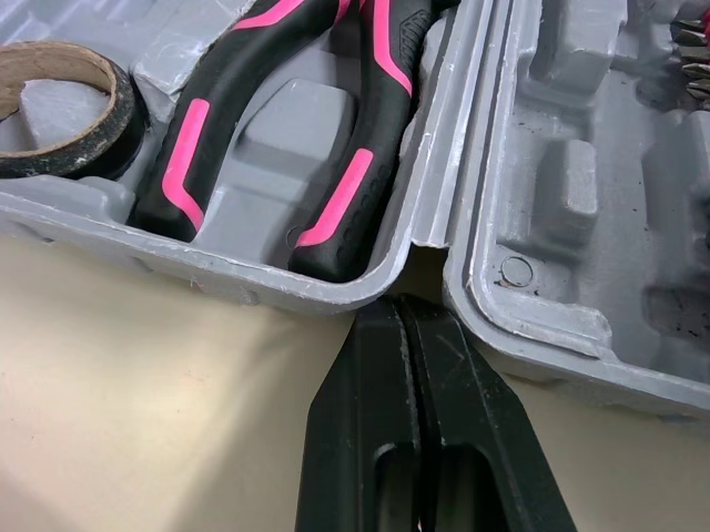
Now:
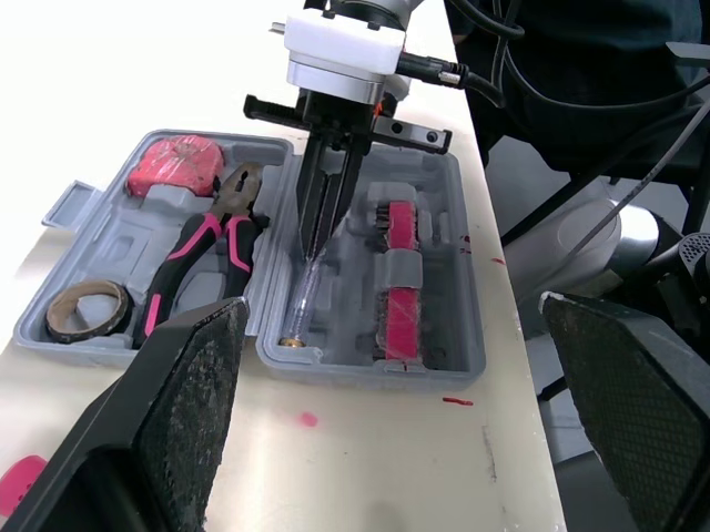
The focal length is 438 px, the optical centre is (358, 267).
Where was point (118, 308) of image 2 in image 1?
[104, 117]
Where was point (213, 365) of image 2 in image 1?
on the gripper
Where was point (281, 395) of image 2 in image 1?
hidden
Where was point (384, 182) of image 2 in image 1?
out of view
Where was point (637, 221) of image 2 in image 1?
out of view
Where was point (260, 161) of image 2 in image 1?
out of view
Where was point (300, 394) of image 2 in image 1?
hidden
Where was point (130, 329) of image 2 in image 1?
[132, 175]
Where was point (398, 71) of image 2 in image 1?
out of view
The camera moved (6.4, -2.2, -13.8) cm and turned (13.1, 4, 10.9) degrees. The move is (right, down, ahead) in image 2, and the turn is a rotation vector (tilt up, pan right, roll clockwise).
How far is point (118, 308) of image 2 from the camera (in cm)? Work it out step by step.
Same point in image 1: (104, 117)
Lens distortion: small
Without the rotation = (104, 117) rotated by (-13.1, -4, -10.9) degrees = (57, 271)
Shift in x = 57 - 118 = -61 px
Pixels from centre = 57 - 358 = -301 px
Depth = (focal length * move right - pixels from centre * move ahead) / shift = (438 * 6.4 - (-301) * (-13.8)) / (-61) = (2803.2 - 4153.8) / (-61) = -1350.6 / (-61) = 22.1 cm
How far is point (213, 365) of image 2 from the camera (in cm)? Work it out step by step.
Same point in image 1: it moves with the camera, so can't triangulate
Depth by eye: about 8.0 cm
